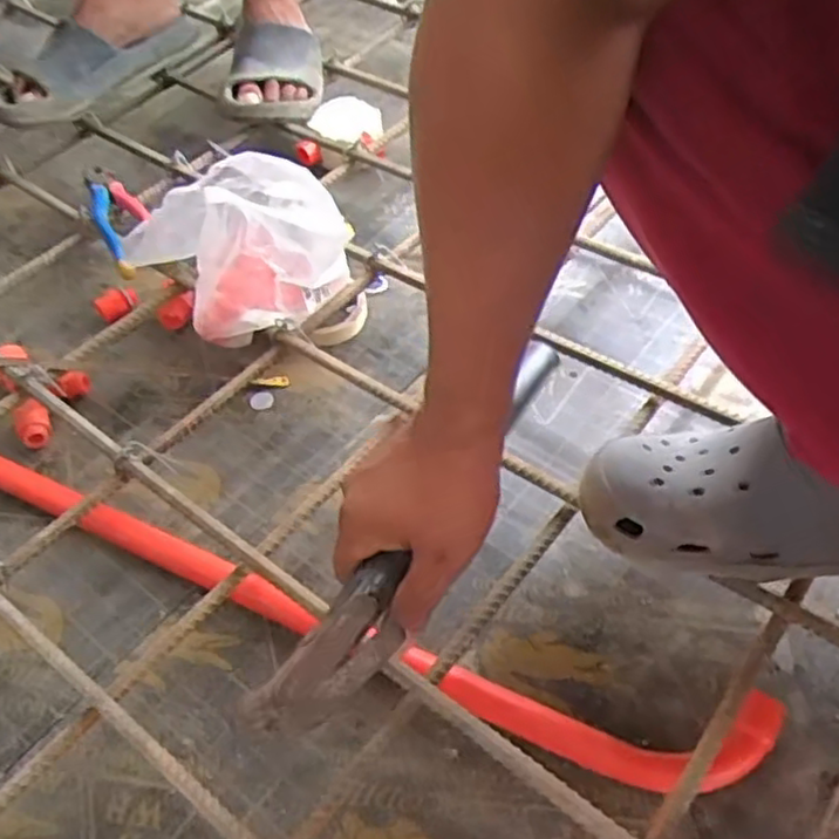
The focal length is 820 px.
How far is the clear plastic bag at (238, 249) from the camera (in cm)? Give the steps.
Edges: (194, 329), (331, 194)
Physical size ≈ 17.1 cm
Size in the image = √((331 - 194)² + (329 - 194)²) = 192 px
Distance = focal length · physical size / size in the image = 820 · 17.1 / 192 = 73.0 cm
